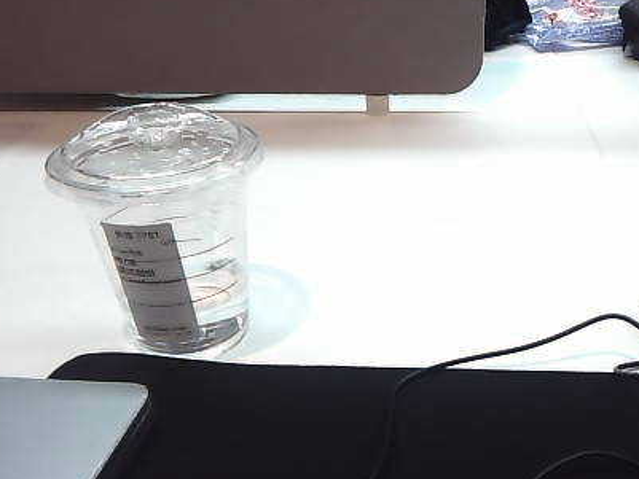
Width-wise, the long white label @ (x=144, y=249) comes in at 3.1 centimeters.
